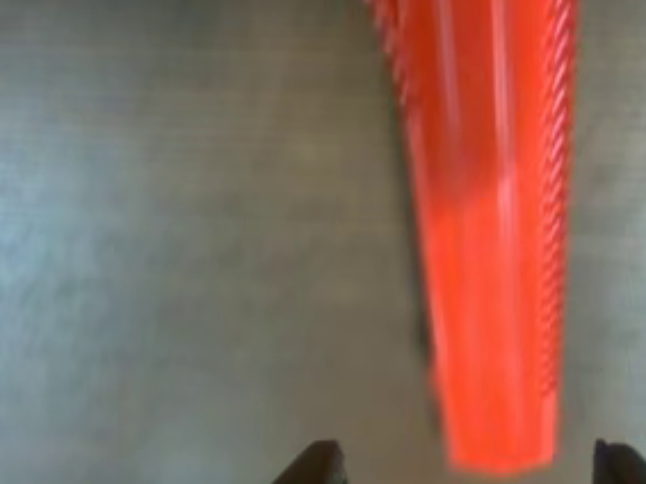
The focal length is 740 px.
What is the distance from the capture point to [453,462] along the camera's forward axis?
6.89 inches

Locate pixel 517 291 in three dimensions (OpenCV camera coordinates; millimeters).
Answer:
(34, 9, 126)

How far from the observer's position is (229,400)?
17.9 centimetres

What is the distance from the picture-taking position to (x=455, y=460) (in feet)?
0.533

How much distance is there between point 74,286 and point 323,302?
5.3 centimetres

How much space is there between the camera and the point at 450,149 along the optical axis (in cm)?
11.2

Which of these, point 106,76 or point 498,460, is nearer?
point 106,76

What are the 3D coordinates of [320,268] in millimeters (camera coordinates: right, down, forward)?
(0, 5, 150)

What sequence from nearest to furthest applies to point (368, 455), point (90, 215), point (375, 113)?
point (375, 113) < point (90, 215) < point (368, 455)

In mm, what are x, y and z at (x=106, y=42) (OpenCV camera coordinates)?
(-35, -34, 133)

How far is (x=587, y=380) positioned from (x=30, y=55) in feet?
0.400

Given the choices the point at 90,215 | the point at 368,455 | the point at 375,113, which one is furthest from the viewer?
the point at 368,455

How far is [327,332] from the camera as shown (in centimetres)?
15.9

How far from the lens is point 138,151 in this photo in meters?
0.144

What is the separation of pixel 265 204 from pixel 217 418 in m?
0.064

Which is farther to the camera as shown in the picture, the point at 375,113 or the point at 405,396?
the point at 405,396

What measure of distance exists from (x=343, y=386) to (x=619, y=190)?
7.7 centimetres

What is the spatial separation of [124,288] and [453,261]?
2.93 inches

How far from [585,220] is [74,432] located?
138 millimetres

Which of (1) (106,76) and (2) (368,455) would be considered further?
(2) (368,455)

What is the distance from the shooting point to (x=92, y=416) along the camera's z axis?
19.4 centimetres

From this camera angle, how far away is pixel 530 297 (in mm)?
127

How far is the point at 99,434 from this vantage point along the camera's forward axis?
0.198 metres
